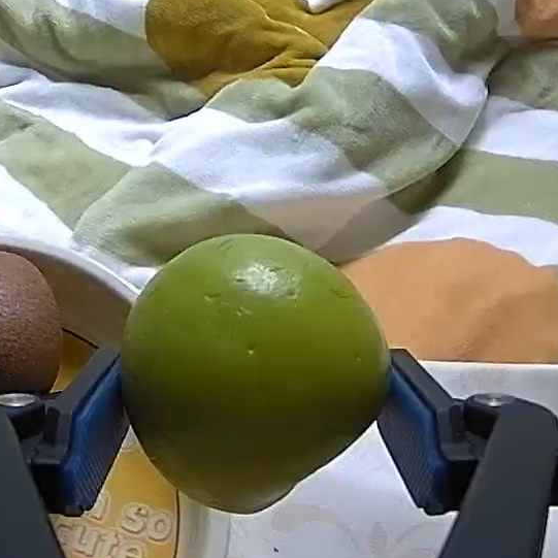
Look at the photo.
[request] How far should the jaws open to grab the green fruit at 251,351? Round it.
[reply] That'd be about 4 centimetres.
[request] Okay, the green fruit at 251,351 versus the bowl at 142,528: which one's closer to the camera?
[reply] The green fruit, it seems.
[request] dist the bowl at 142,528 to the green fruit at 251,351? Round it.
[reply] Estimated: 14 centimetres.
